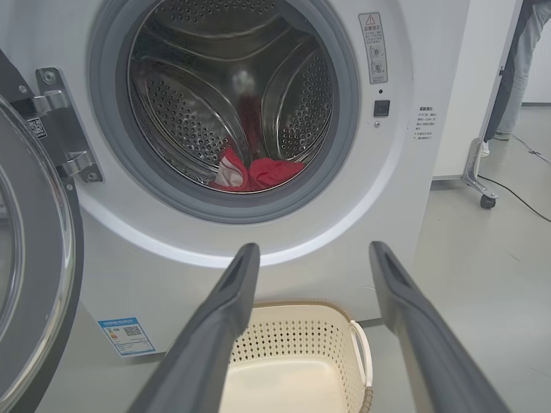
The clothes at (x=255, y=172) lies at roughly 46.7cm from the camera.
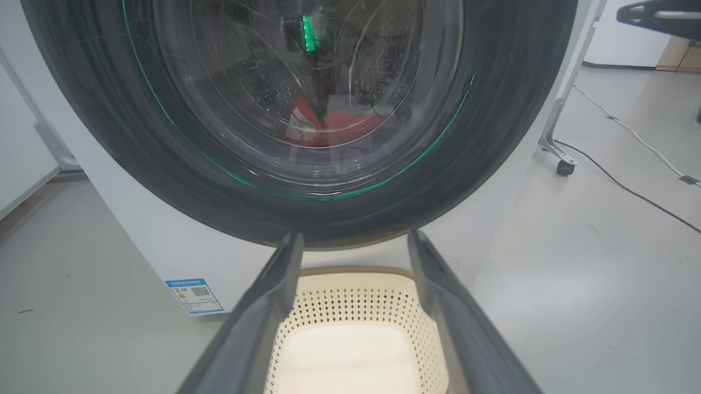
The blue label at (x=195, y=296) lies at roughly 44.6cm from the camera.
